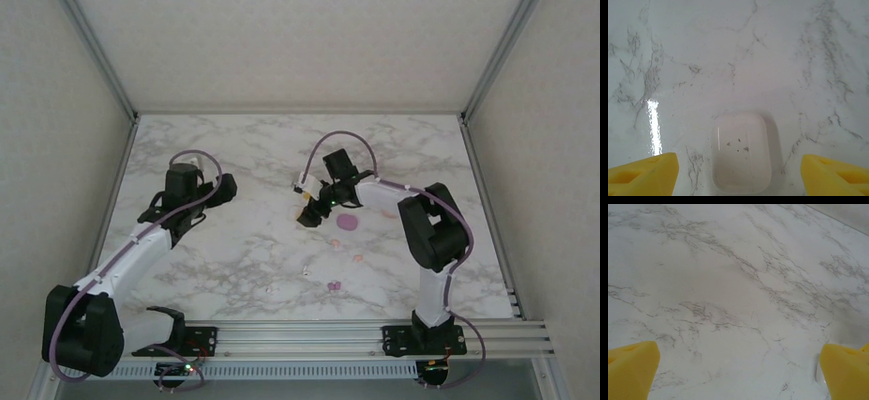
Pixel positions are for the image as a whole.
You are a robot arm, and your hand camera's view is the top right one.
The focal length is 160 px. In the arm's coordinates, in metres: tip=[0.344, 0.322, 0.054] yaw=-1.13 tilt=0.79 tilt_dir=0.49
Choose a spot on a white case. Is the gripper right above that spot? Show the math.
White case: at (741, 153)
Where the gripper would land: (741, 158)
Gap right in the picture: about 0.000 m
Gap up in the picture: about 0.004 m
Picture right, in the arm's axes = (cos(yaw), sin(yaw)) = (cos(-1.13), sin(-1.13)) = (0.427, -0.904)
Picture up, in the arm's axes = (-sin(yaw), cos(yaw)) = (0.904, 0.427)
Move = gap right * picture right + gap up * picture up = 0.000 * (0.427, -0.904) + 0.004 * (0.904, 0.427) = (0.004, 0.002) m
New position = tip + move = (0.344, 0.322) + (0.004, 0.002) = (0.348, 0.324) m
Distance to move = sqrt(0.004^2 + 0.002^2) = 0.004 m
Lined up (within 0.02 m)? 0.004 < 0.02, so yes
